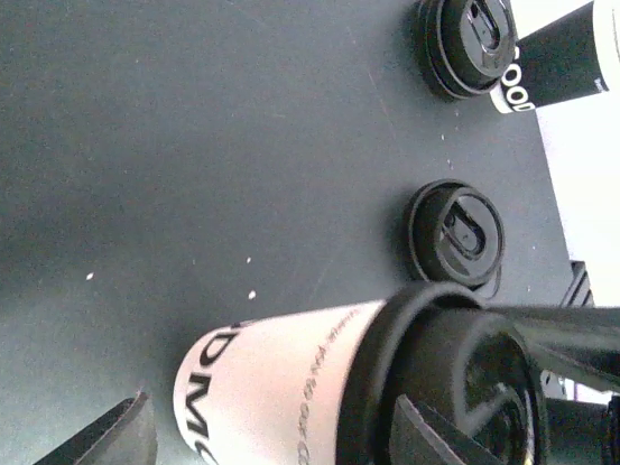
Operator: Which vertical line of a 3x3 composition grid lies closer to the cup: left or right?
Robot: Right
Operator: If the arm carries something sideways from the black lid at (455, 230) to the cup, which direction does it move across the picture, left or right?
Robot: Right
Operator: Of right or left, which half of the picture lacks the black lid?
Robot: Left
